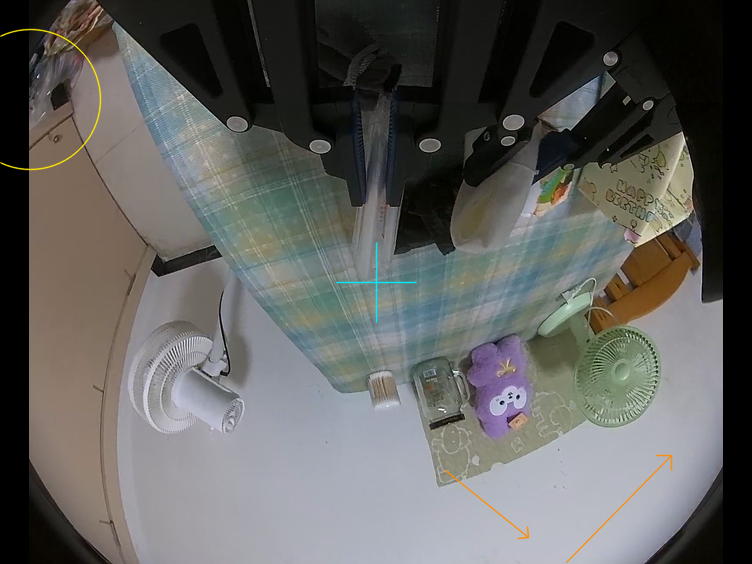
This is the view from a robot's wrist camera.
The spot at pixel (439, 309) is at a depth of 355 mm.
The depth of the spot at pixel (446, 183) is 181 mm.
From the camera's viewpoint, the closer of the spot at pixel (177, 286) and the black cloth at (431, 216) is the black cloth at (431, 216).
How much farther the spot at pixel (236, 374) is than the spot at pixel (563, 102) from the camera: 486 mm.
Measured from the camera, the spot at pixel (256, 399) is 589 mm away.
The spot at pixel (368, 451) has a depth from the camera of 495 mm.
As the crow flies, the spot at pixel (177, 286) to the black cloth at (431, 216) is 1138 mm.
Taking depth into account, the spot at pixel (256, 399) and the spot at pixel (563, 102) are 811 mm apart.
